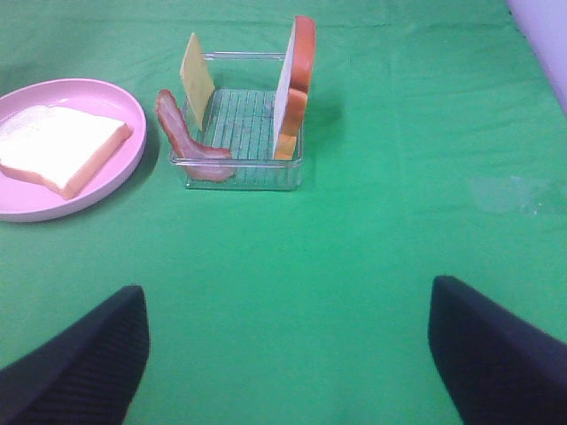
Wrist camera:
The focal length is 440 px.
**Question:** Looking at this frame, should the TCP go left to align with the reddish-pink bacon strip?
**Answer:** yep

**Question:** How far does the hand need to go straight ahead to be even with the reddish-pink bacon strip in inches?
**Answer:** around 13 inches

